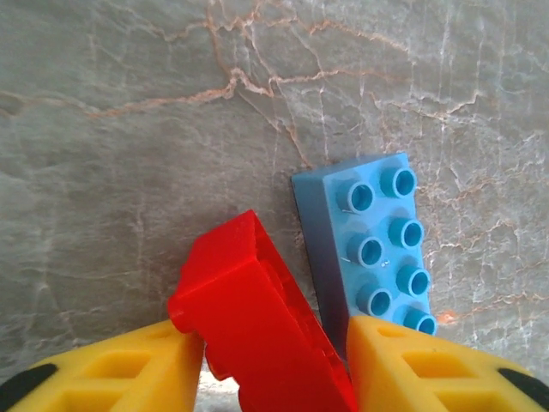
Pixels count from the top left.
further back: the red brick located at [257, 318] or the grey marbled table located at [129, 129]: the grey marbled table
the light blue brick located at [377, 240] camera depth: 95 millimetres
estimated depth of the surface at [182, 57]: 92 millimetres
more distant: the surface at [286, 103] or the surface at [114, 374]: the surface at [286, 103]
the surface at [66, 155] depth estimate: 83 millimetres
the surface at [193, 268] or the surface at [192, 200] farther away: the surface at [192, 200]
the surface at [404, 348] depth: 71 millimetres
